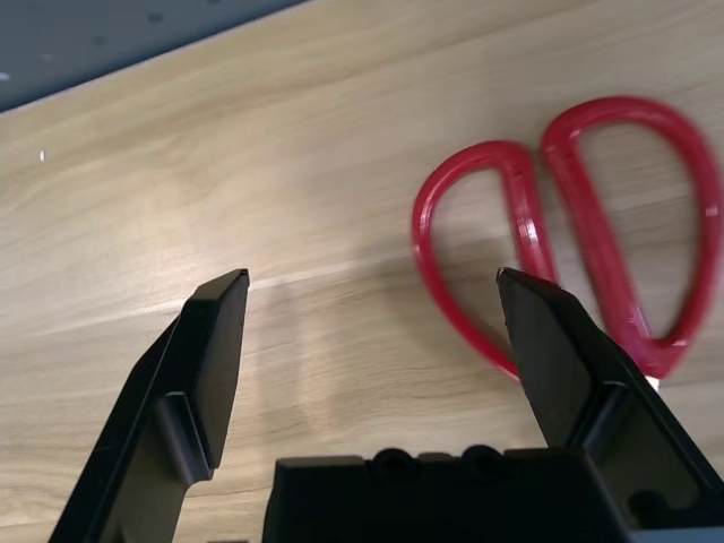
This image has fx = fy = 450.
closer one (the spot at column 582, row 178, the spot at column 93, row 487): The spot at column 93, row 487.
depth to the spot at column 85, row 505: 2.3 inches.
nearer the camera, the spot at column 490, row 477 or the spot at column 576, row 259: The spot at column 490, row 477.
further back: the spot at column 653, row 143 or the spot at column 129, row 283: The spot at column 129, row 283.
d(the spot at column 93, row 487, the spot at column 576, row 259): 5.4 inches.
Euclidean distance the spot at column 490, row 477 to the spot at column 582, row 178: 4.2 inches.
